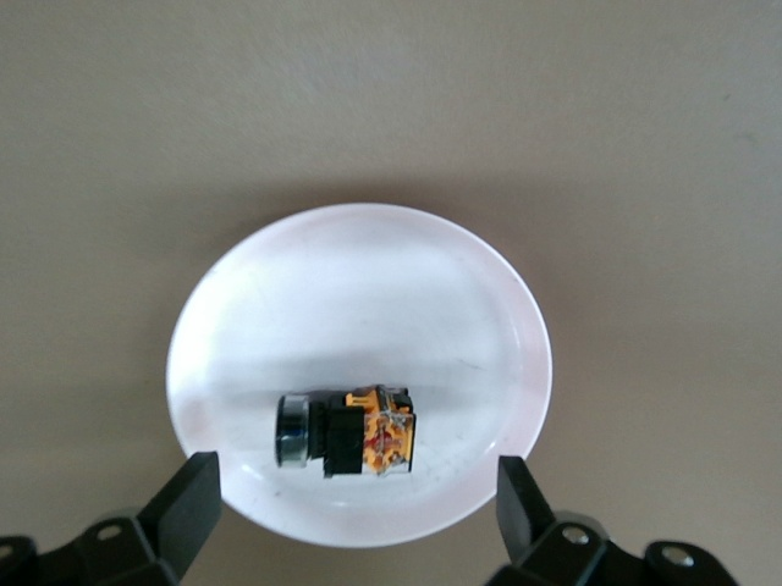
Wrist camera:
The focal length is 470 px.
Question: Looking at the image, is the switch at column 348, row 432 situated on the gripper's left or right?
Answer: Left.

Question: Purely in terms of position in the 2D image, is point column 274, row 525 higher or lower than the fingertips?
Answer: Lower.

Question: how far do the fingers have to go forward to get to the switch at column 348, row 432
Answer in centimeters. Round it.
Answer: About 6 cm.

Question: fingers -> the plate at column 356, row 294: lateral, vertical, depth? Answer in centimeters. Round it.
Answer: Left 1 cm, then up 5 cm, then forward 8 cm.

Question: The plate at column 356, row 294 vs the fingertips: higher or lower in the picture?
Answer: Higher.

